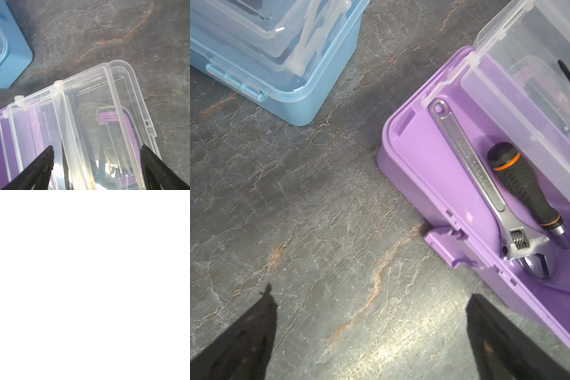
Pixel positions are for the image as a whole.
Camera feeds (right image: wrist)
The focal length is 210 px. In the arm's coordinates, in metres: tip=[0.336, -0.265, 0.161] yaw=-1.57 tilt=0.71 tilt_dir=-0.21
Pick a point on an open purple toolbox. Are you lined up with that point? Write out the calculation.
Open purple toolbox: at (432, 154)
Going straight down, the gripper lands at: (342, 267)
Error right in the picture ~ 0.110 m
Error up in the picture ~ 0.126 m
Picture right, in the arm's axes = (cos(yaw), sin(yaw)) = (cos(-1.57), sin(-1.57)) = (0.001, -1.000)
Picture up, in the arm's axes = (-sin(yaw), cos(yaw)) = (1.000, 0.001)
Move = error right * picture right + error up * picture up = 0.110 * (0.001, -1.000) + 0.126 * (1.000, 0.001) = (0.126, -0.110) m
New position = tip + move = (0.336, -0.265) + (0.126, -0.110) = (0.462, -0.375) m
Length of the move = sqrt(0.126**2 + (-0.110)**2) = 0.167 m
Lined up (within 0.02 m)? 0.167 >= 0.02, so no
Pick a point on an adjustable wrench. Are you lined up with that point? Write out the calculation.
Adjustable wrench: at (478, 177)
Going straight down, the gripper lands at: (342, 267)
Error right in the picture ~ 0.167 m
Error up in the picture ~ 0.099 m
Picture right, in the arm's axes = (cos(yaw), sin(yaw)) = (cos(-1.57), sin(-1.57)) = (0.001, -1.000)
Picture up, in the arm's axes = (-sin(yaw), cos(yaw)) = (1.000, 0.001)
Move = error right * picture right + error up * picture up = 0.167 * (0.001, -1.000) + 0.099 * (1.000, 0.001) = (0.099, -0.167) m
New position = tip + move = (0.336, -0.265) + (0.099, -0.167) = (0.435, -0.432) m
Length of the move = sqrt(0.099**2 + (-0.167)**2) = 0.194 m
Lined up (within 0.02 m)? 0.194 >= 0.02, so no
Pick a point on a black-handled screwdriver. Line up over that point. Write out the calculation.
Black-handled screwdriver: at (521, 185)
Going straight down, the gripper lands at: (342, 267)
Error right in the picture ~ 0.206 m
Error up in the picture ~ 0.087 m
Picture right, in the arm's axes = (cos(yaw), sin(yaw)) = (cos(-1.57), sin(-1.57)) = (0.001, -1.000)
Picture up, in the arm's axes = (-sin(yaw), cos(yaw)) = (1.000, 0.001)
Move = error right * picture right + error up * picture up = 0.206 * (0.001, -1.000) + 0.087 * (1.000, 0.001) = (0.087, -0.206) m
New position = tip + move = (0.336, -0.265) + (0.087, -0.206) = (0.423, -0.471) m
Length of the move = sqrt(0.087**2 + (-0.206)**2) = 0.224 m
Already lined up (within 0.02 m)? 0.224 >= 0.02, so no
